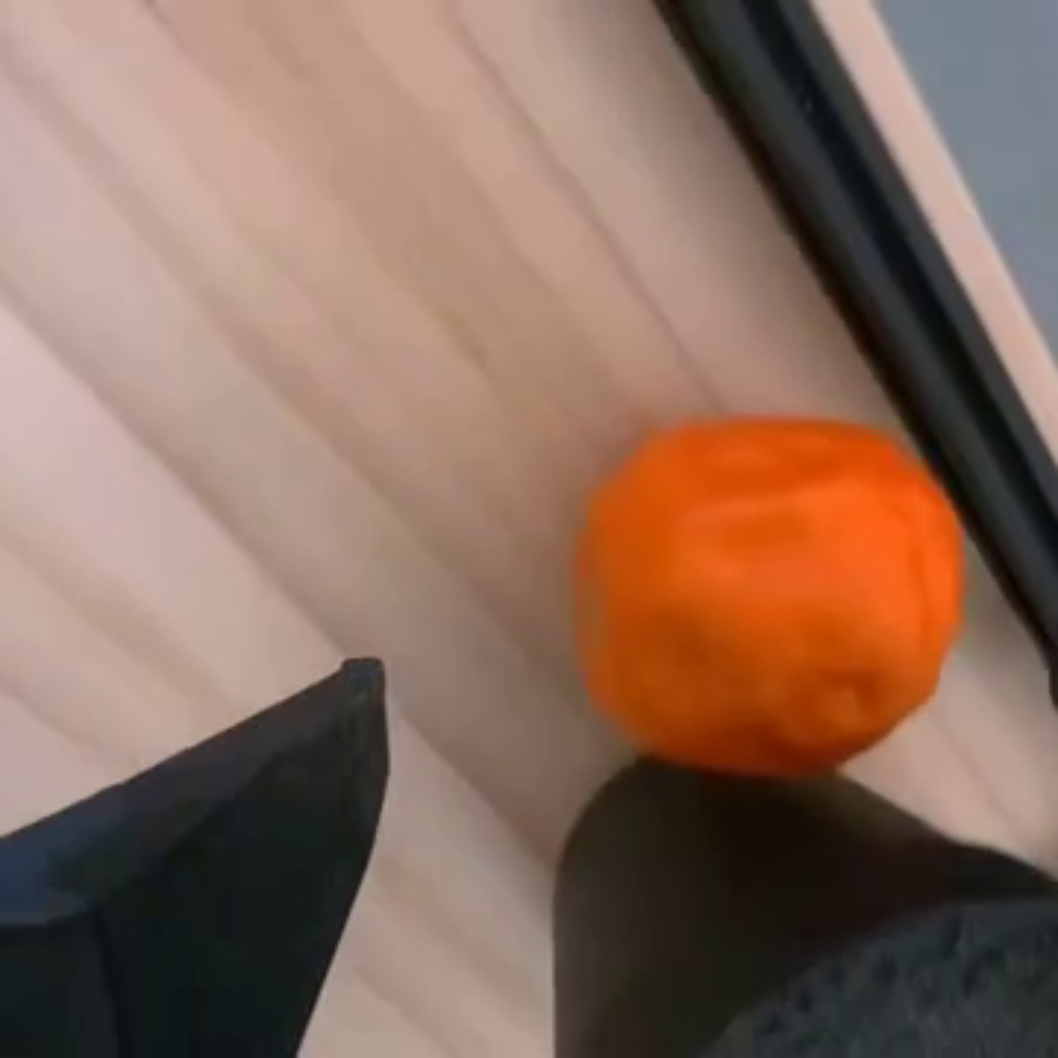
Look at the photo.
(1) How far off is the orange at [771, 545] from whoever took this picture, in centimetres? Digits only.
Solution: 16.2
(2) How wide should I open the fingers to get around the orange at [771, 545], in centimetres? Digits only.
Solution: 7.0
